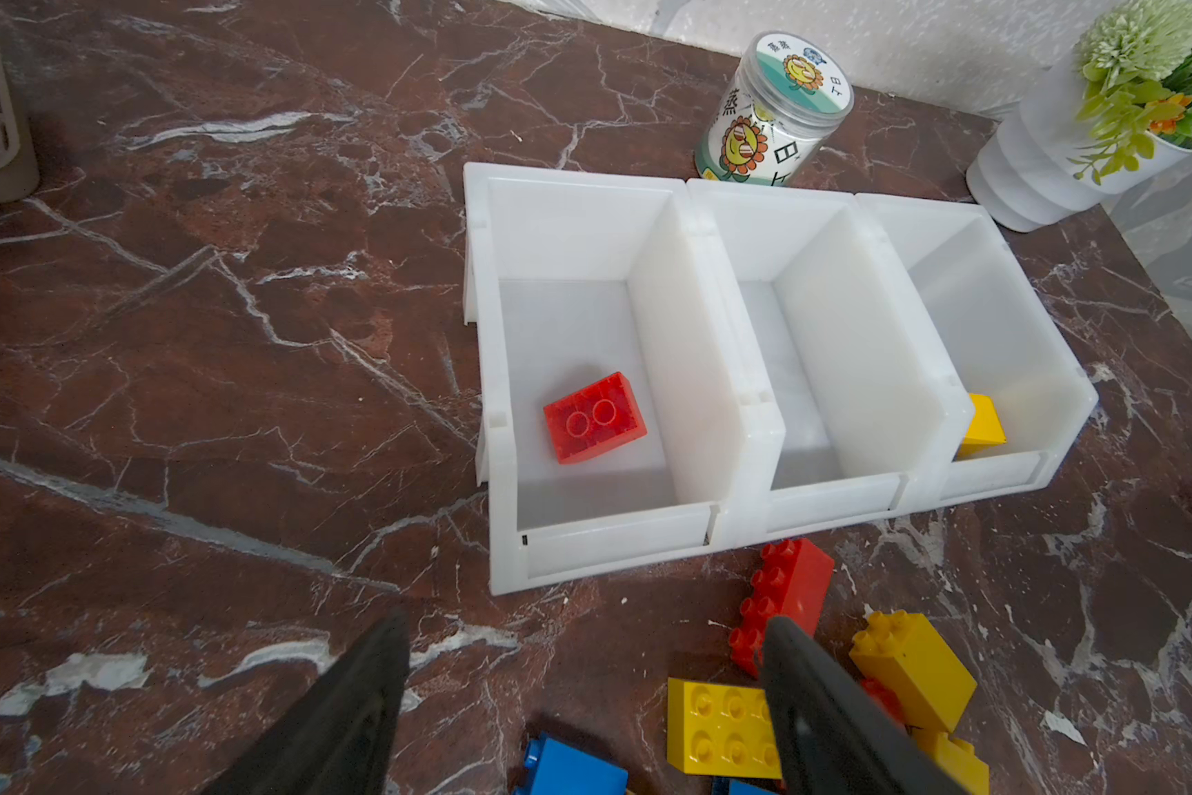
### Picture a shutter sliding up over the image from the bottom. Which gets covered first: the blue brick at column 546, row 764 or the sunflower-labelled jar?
The blue brick

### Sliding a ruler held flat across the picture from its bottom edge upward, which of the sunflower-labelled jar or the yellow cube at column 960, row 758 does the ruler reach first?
The yellow cube

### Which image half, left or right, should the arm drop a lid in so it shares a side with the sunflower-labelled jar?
Right

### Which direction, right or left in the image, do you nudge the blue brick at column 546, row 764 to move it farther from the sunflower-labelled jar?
Left

